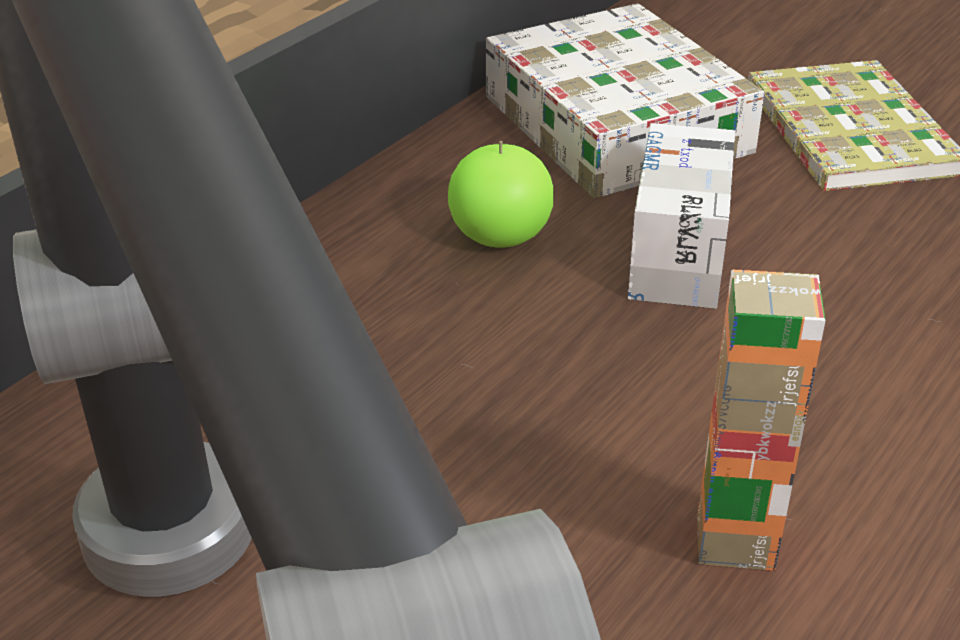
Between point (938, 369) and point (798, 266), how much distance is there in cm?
14.5

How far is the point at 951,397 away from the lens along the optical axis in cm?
87.1

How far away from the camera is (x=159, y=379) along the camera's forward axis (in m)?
0.673

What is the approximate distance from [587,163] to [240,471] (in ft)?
2.385

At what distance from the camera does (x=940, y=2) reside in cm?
138.0

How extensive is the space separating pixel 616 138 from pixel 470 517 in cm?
39.4

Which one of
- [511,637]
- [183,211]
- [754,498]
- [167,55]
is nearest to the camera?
[511,637]

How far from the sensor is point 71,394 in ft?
2.891

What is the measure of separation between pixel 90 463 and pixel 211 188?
18.61 inches

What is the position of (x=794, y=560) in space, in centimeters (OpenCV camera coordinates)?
(18.7, 14.3, 75.7)

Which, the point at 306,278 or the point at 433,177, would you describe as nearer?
the point at 306,278

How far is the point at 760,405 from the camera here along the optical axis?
26.55 inches

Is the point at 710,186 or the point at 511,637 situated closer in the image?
the point at 511,637

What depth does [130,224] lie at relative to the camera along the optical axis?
1.355 ft

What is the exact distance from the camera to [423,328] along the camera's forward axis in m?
0.936

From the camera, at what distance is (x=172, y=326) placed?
0.400 m

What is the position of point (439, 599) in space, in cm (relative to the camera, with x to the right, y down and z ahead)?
(-1.1, 7.6, 34.4)
